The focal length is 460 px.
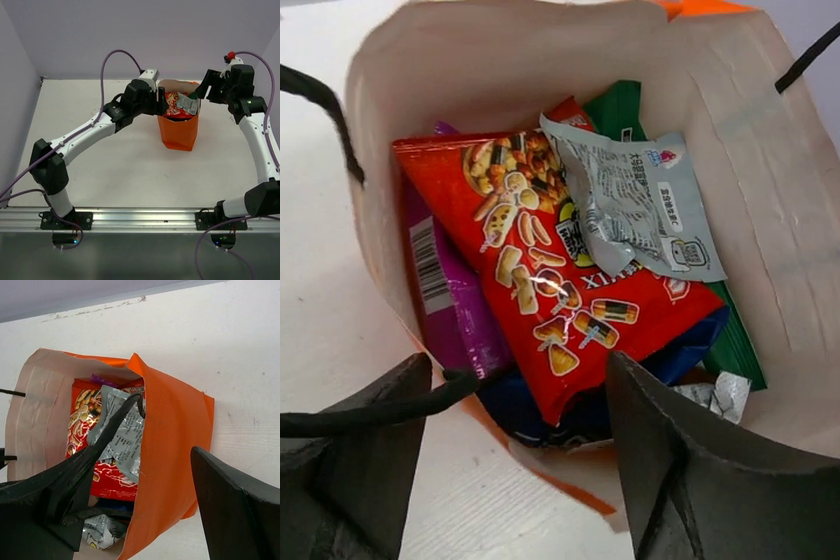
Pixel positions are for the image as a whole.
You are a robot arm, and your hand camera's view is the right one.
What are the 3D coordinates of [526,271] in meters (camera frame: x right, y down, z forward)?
(-0.014, -0.004, 0.194)

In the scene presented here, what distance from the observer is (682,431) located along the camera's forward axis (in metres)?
0.084

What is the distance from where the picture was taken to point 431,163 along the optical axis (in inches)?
7.45

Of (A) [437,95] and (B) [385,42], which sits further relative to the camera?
(A) [437,95]

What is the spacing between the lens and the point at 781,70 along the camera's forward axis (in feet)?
0.683

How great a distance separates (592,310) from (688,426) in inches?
4.58

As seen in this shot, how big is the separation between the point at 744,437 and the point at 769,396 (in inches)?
6.79

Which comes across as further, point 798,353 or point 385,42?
point 798,353

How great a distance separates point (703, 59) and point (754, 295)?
4.78 inches

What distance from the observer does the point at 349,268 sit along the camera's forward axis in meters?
0.360

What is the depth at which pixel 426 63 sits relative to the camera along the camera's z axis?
0.169 metres

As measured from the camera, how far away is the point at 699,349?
0.761ft

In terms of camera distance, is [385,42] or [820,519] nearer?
[820,519]

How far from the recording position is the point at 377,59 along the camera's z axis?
0.151 meters

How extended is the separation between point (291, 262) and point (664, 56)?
30.1cm

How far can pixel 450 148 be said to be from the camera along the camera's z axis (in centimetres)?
19.5

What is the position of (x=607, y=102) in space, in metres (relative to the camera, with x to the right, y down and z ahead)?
(0.025, -0.096, 0.245)
